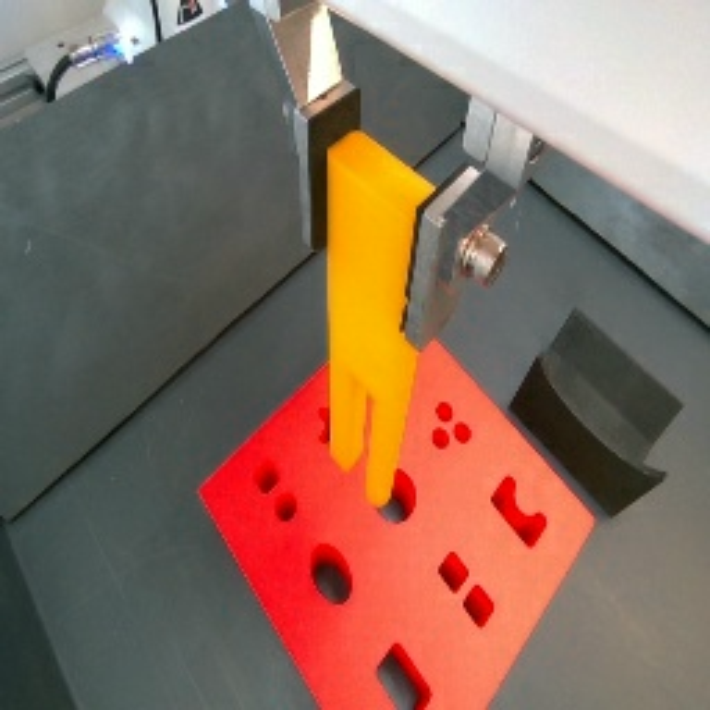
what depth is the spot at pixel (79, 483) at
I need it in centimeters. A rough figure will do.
Roughly 39 centimeters

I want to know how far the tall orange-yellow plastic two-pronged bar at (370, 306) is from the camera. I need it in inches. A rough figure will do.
Roughly 6 inches

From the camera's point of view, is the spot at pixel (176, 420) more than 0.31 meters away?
Yes

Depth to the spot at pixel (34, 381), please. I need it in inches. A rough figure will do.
Roughly 14 inches

